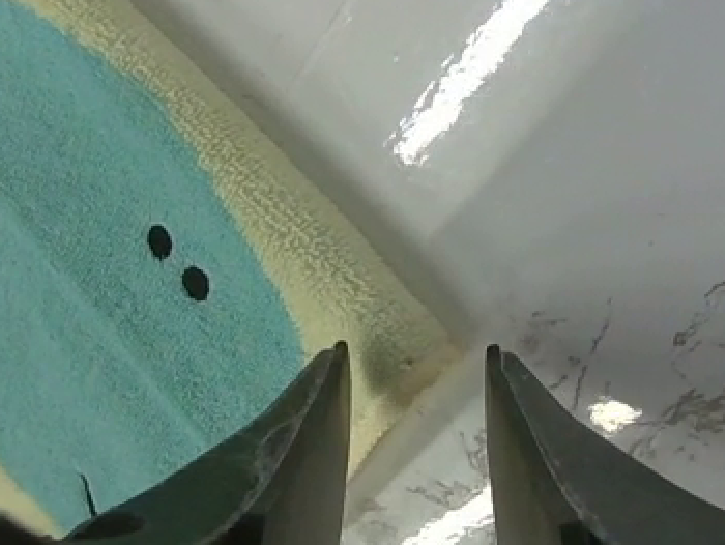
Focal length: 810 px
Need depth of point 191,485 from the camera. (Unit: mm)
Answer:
About 90 millimeters.
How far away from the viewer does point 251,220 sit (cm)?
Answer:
About 17 centimeters.
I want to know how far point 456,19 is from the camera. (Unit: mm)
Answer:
About 141 millimeters.
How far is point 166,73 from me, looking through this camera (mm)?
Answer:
About 178 millimeters.
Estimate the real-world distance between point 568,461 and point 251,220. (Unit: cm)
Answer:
About 10 centimeters.
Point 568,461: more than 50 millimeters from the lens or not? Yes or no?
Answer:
Yes.
